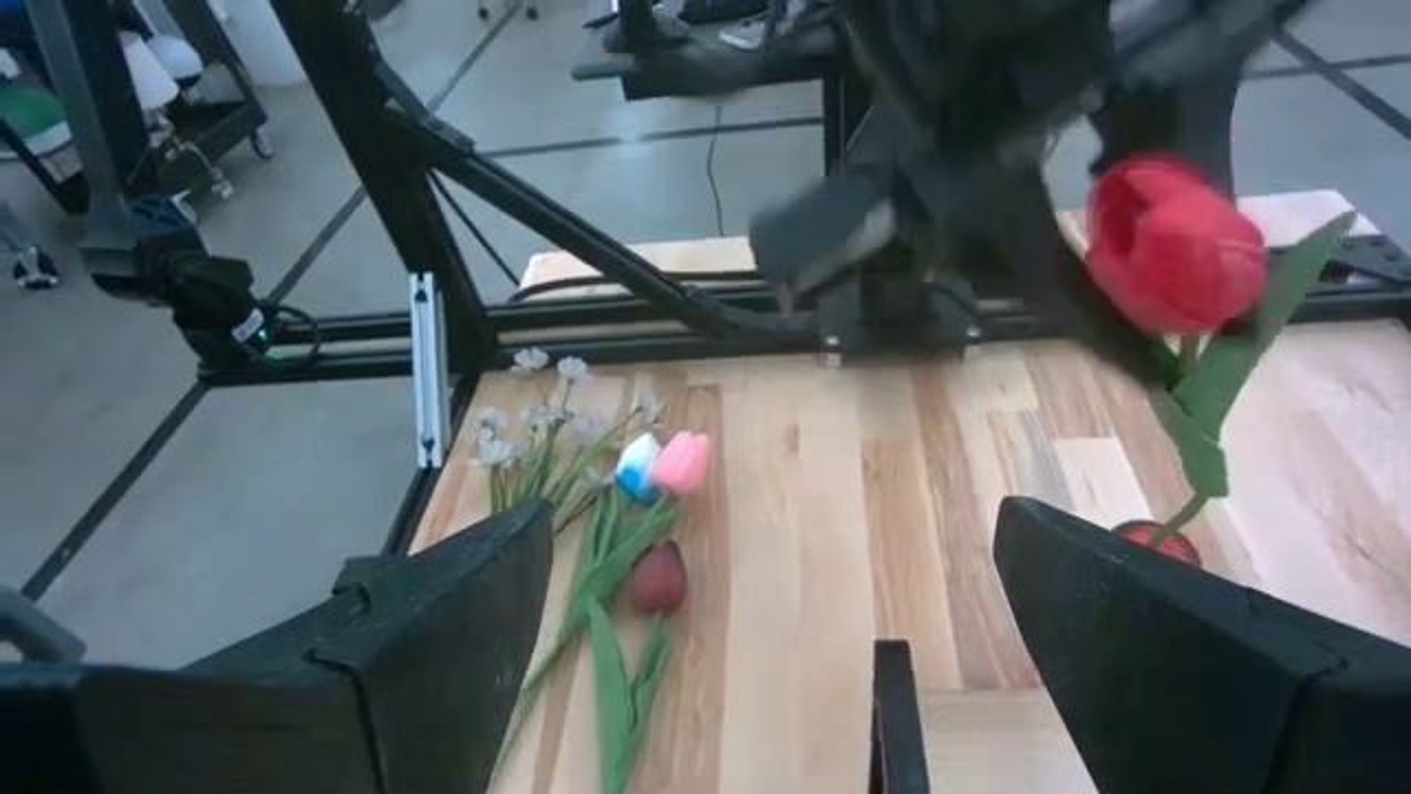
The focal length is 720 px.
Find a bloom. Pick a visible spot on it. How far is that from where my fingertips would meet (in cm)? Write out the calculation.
Where the fingertips would meet: pixel (776, 522), depth ~ 10.9 cm
Bloom: pixel (1167, 239), depth ~ 18.2 cm
Ahead = object depth - fingertip depth = 18.2 - 10.9 = 7.3 cm
Right of the fingertips ~ 10.8 cm
Down from the fingertips ~ -6.0 cm
Straight-line distance = sqrt(ahead**2 + right**2 + down**2) = sqrt(7.3**2 + 10.8**2 + (-6.0)**2) = 14.4 cm
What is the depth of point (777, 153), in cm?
261.4
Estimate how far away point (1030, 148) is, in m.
0.19
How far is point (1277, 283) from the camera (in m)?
0.18
